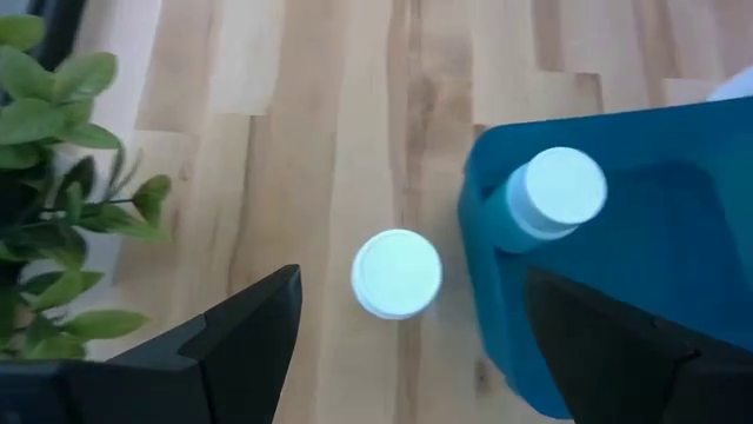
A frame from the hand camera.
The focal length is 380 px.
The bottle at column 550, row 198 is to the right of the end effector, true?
yes
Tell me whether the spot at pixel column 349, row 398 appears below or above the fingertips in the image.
below
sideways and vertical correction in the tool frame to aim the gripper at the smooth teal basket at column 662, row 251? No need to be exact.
right 6 inches, then down 2 inches
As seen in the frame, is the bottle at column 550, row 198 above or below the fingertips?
above
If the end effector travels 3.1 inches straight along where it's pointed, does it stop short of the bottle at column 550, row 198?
no
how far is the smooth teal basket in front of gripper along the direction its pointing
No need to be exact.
5 inches
